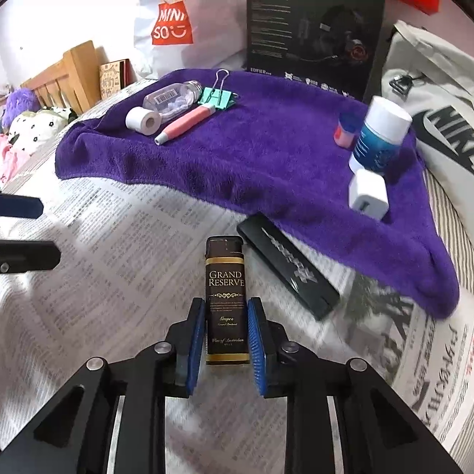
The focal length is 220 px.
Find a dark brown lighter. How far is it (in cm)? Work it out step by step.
Location: (226, 318)
Edges: (206, 300), (246, 300)
Span in the image = 246 − 206 = 40 px
Real span ≈ 2.1 cm
Depth = focal length × real span ÷ span in the image = 220 × 2.1 ÷ 40 = 11.6 cm
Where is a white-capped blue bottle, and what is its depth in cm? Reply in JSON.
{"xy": [386, 124], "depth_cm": 11.7}
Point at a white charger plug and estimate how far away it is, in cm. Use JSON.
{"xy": [368, 196], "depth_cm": 12.8}
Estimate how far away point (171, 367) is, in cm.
7.3
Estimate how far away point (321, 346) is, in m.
0.112
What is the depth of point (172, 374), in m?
0.069
